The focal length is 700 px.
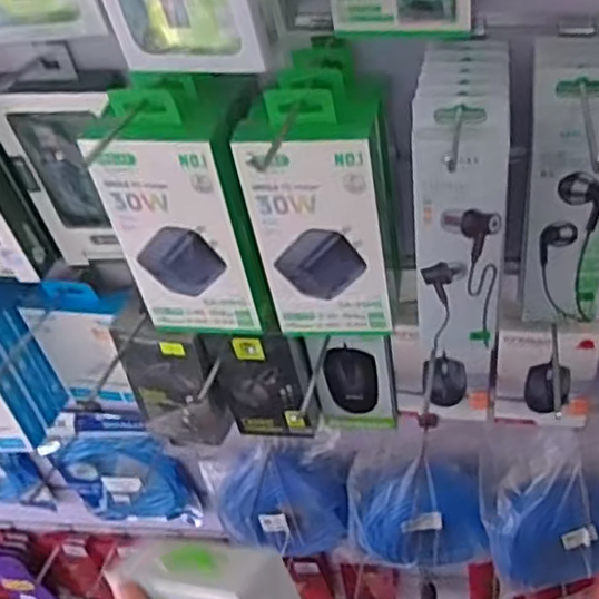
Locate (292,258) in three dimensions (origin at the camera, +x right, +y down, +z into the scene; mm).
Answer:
(-1, -26, 536)

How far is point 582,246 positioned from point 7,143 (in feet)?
1.50

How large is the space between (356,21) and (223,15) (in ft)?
0.33

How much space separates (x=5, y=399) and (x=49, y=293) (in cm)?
10.9

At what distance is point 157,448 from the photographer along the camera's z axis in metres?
0.91

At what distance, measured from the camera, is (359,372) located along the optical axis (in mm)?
698

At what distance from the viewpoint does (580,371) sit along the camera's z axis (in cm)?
63.3

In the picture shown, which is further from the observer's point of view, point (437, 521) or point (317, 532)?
point (317, 532)

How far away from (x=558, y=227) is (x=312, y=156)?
18.4cm

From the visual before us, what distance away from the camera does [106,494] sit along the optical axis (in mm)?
994

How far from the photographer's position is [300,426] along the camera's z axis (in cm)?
73.4

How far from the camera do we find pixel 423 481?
2.571 ft

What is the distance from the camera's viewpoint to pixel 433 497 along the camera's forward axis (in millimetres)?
790

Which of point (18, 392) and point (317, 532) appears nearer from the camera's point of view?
point (18, 392)

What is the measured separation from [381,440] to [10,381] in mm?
378

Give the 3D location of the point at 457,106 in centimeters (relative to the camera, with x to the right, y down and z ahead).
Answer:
(10.0, -11.7, 44.0)

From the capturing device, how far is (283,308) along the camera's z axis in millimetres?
572

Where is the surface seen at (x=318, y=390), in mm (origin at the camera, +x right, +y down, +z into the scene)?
(24, 98, 735)

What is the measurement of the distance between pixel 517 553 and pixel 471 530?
0.06 metres

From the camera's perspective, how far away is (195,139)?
504 millimetres
